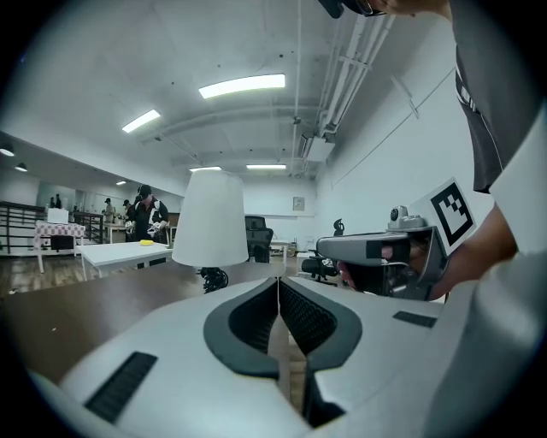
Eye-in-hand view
- shallower of point (381, 134) and point (179, 125): Point (381, 134)
- straight-line distance the lamp at (211, 220) to point (284, 216): 4.84 m
